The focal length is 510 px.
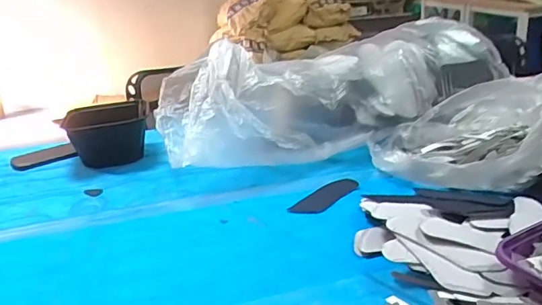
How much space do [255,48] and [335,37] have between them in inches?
14.44

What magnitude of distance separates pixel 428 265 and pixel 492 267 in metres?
0.067

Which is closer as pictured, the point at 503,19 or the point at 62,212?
the point at 62,212

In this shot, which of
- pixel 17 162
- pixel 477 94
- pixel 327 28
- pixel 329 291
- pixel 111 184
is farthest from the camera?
pixel 327 28

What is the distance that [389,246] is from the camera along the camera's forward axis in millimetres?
608

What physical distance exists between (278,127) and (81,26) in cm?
199.3

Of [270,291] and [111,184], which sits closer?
[270,291]

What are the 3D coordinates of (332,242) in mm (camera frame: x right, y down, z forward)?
(82, 121, 688)

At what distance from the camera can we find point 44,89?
8.929ft

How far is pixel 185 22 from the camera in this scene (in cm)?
255.4

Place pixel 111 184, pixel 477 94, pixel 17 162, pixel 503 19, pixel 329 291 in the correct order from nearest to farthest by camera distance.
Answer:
1. pixel 329 291
2. pixel 477 94
3. pixel 111 184
4. pixel 17 162
5. pixel 503 19

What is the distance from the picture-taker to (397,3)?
2.134 metres

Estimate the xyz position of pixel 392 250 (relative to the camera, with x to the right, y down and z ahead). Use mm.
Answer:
(141, 114, 596)

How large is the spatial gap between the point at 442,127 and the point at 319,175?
210 mm

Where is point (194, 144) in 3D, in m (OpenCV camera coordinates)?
(-0.118, -0.013, 0.793)

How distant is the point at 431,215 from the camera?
661 millimetres

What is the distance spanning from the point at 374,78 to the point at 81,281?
0.551 m

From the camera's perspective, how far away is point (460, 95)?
0.838m

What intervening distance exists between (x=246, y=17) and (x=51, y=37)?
1.086m

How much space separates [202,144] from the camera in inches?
31.32

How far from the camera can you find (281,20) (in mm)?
2324

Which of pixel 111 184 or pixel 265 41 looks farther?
pixel 265 41

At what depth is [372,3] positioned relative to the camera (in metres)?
2.200
